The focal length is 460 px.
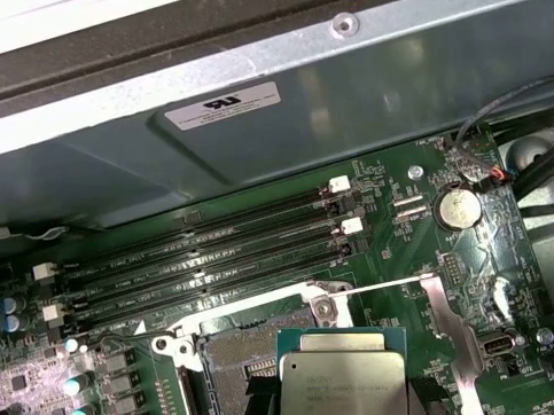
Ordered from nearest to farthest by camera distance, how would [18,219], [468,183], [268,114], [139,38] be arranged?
[139,38] < [268,114] < [18,219] < [468,183]

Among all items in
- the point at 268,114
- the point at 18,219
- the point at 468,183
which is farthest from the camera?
the point at 468,183

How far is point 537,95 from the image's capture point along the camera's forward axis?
0.21 m

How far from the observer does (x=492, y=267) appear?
0.712 feet

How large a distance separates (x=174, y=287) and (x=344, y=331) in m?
0.10

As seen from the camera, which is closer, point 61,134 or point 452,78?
point 61,134

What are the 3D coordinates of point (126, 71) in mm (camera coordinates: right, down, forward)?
(-28, -25, 86)

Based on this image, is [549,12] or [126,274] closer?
[549,12]

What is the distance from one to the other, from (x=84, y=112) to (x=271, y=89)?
0.162 ft

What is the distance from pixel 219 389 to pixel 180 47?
0.594 ft

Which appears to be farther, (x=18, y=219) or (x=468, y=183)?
(x=468, y=183)

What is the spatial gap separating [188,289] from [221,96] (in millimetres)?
137

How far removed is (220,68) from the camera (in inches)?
3.34

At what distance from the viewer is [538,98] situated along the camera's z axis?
0.698 ft

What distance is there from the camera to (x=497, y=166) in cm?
21.9

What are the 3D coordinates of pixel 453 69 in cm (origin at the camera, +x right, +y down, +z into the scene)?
(5.4, -4.2, 13.4)

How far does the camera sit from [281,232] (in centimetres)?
22.8

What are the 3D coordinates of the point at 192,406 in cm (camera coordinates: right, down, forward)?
(-4.1, 9.6, 22.3)

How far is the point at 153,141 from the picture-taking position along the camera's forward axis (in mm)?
134

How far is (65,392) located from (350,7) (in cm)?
22.2

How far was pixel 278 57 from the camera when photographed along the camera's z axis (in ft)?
0.28

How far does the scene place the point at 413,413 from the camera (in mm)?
140
